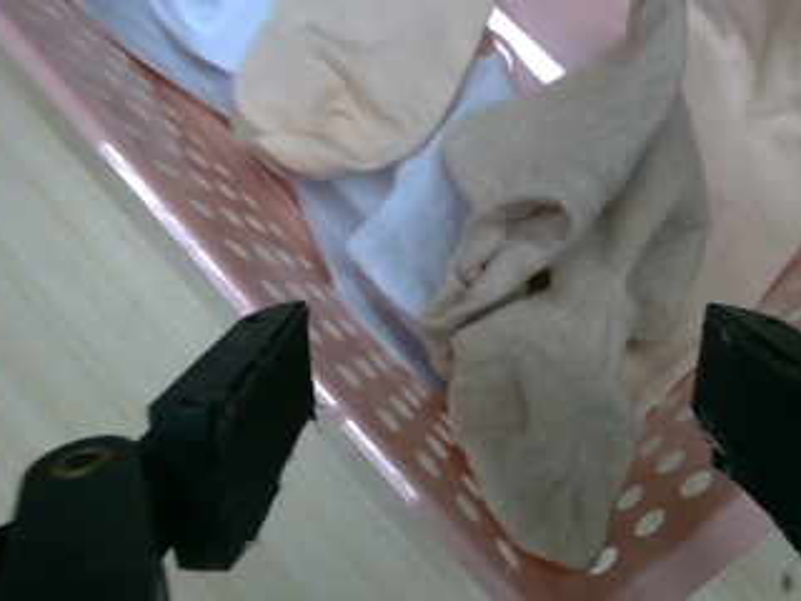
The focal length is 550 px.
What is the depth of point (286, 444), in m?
0.084
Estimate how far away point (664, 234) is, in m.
0.154
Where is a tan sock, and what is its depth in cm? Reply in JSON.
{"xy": [356, 63], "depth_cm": 19.0}
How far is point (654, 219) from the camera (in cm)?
14.1
